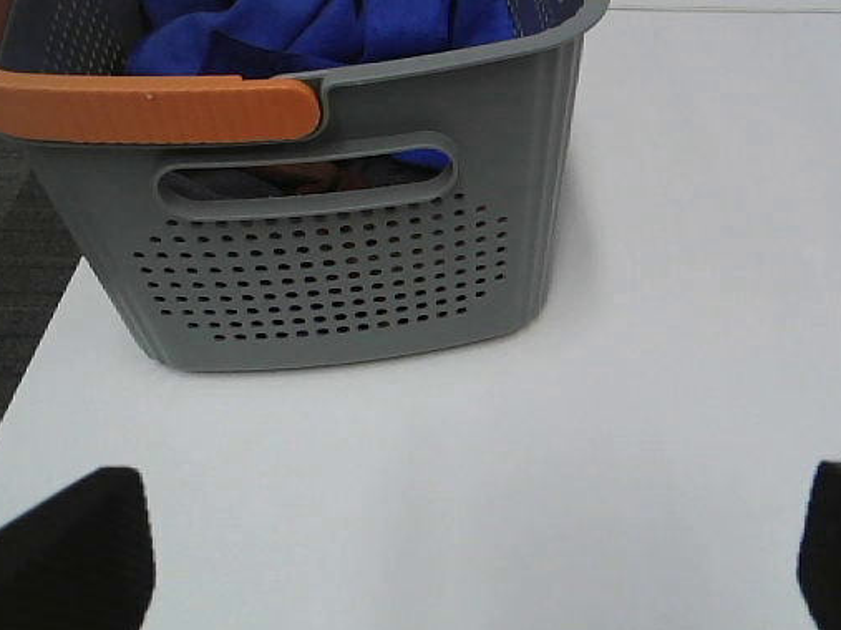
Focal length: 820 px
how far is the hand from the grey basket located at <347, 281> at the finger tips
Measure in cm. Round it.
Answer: About 28 cm from the grey basket located at <347, 281>.
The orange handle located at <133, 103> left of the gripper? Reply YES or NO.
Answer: YES
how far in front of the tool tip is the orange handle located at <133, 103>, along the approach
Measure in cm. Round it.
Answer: Close to 20 cm.
